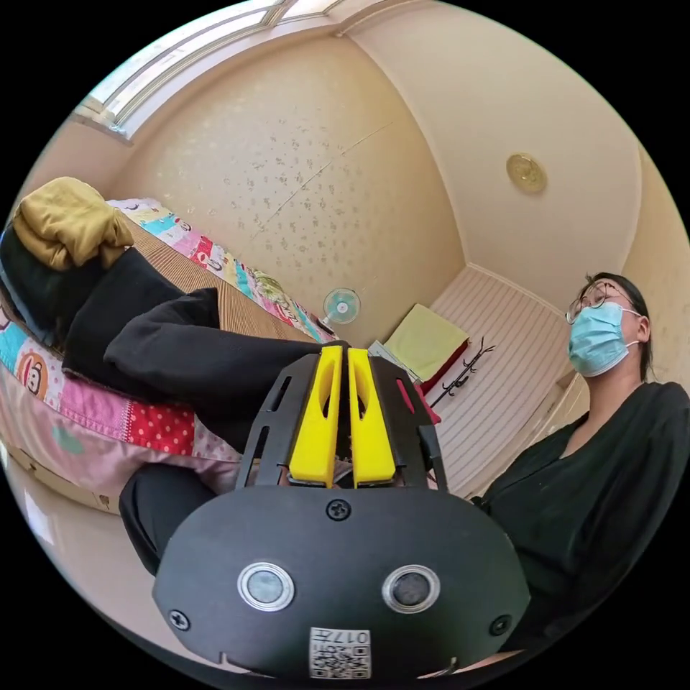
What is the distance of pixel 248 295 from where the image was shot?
40.85 inches

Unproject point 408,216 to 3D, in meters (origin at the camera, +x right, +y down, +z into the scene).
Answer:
(0.716, -1.549, 1.987)

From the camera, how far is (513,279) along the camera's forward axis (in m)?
2.435

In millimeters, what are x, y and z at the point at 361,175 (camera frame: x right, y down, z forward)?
(136, -1639, 1481)

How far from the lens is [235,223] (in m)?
1.268

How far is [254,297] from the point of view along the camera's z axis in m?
1.131

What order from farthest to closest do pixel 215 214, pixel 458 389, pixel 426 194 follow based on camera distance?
pixel 458 389, pixel 426 194, pixel 215 214

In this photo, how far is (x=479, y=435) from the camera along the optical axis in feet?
6.925

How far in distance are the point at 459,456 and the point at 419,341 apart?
1.624m

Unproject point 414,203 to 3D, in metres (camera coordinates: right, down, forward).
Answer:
(0.782, -1.707, 1.907)

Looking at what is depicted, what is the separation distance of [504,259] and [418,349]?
1.929m

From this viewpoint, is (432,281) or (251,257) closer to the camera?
(251,257)

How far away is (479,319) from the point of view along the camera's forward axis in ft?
8.645

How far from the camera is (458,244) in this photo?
2693 mm

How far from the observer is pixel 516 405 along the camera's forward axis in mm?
1971

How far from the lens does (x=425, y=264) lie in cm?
257.7

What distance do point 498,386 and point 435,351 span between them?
38.51 inches

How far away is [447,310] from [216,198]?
3.247 meters

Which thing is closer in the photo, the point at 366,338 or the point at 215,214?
the point at 215,214

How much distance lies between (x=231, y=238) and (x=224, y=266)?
443 mm

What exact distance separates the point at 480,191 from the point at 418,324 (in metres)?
1.968

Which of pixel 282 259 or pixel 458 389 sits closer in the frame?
pixel 282 259

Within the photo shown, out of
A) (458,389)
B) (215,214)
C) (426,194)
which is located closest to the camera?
(215,214)
